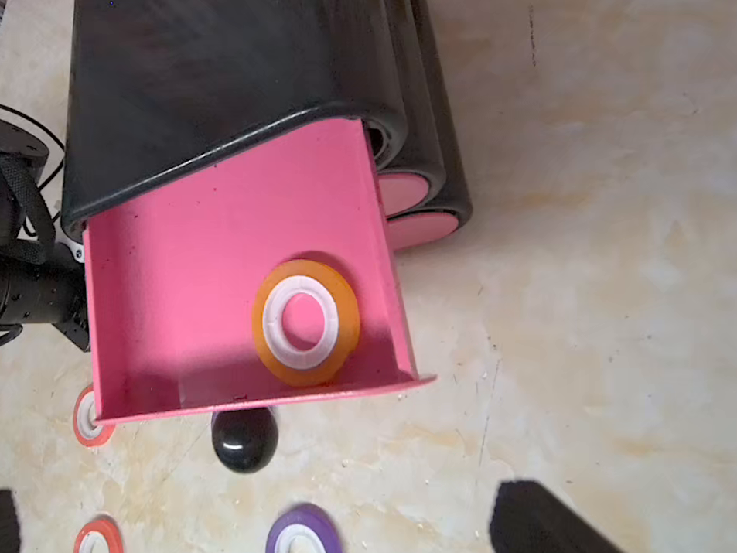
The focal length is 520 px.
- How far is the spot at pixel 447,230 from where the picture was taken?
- about 351 mm
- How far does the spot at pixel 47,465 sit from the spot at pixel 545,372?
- about 447 mm
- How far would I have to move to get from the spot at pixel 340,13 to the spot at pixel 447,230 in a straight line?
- about 160 mm
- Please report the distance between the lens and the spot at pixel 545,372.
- about 335 mm
